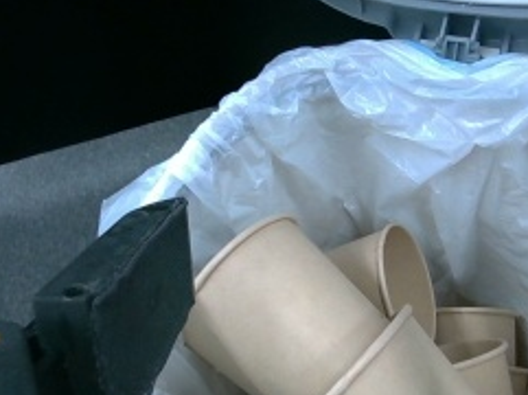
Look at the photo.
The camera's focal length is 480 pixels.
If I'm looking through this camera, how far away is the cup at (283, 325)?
about 17.2 centimeters
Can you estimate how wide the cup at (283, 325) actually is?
about 6.2 centimeters
